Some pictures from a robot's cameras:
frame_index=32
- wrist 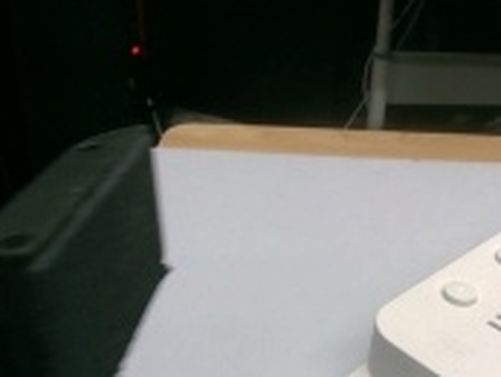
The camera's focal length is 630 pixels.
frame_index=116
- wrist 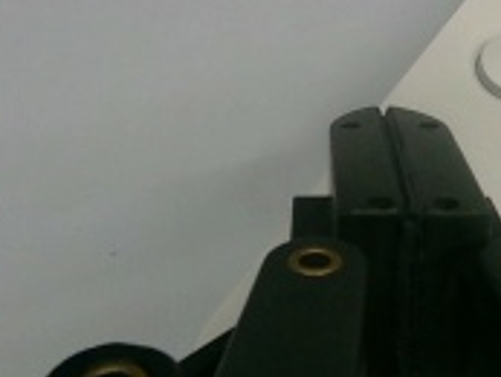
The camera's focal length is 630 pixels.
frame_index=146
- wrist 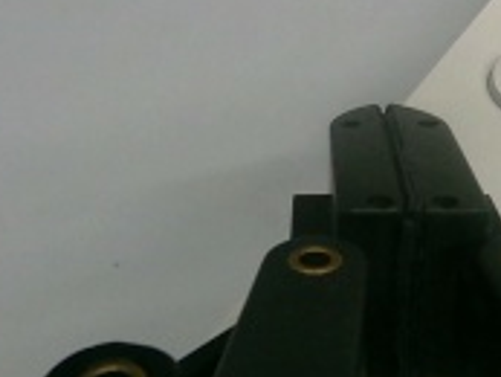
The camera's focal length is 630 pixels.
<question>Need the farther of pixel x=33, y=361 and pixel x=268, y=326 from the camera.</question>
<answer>pixel x=33, y=361</answer>
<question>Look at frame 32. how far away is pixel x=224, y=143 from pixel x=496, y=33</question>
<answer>1863 mm</answer>
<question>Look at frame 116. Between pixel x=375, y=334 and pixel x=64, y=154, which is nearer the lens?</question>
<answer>pixel x=375, y=334</answer>
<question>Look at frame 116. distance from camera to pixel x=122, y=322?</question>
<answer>150 mm</answer>
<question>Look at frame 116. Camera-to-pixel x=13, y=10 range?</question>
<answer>197 mm</answer>
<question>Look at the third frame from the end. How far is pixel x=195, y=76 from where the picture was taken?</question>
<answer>2077 mm</answer>
